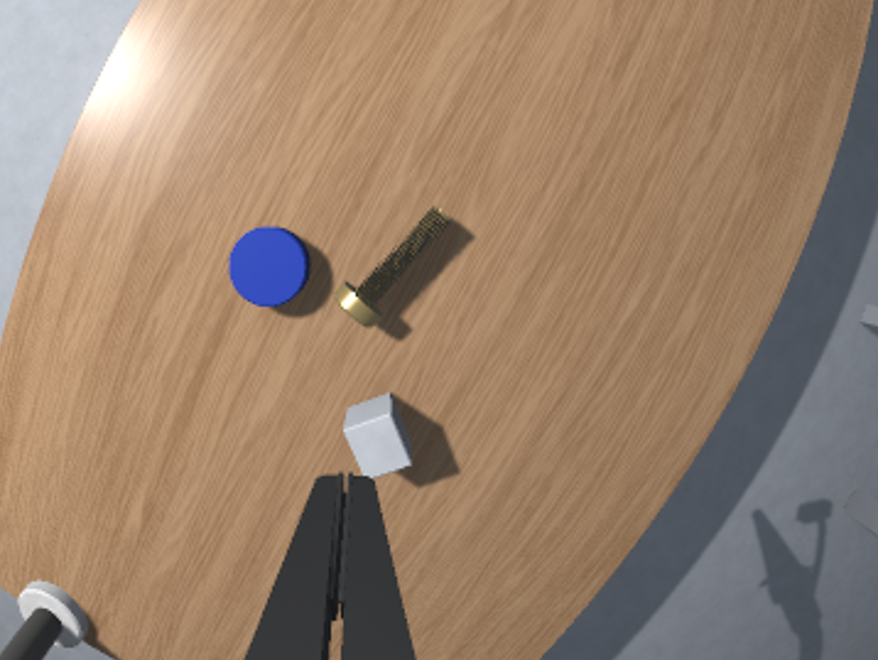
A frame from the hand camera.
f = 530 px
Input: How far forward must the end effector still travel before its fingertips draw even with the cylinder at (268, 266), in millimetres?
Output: 262 millimetres from the fingertips.
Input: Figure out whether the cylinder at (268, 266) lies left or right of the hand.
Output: Left.
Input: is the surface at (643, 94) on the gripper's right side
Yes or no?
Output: Yes
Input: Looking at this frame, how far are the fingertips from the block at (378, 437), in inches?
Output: 11 inches in a straight line.
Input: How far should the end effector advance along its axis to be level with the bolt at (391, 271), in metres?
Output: Roughly 0.26 metres.
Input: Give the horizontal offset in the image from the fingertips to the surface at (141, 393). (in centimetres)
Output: Maybe 21 centimetres left.
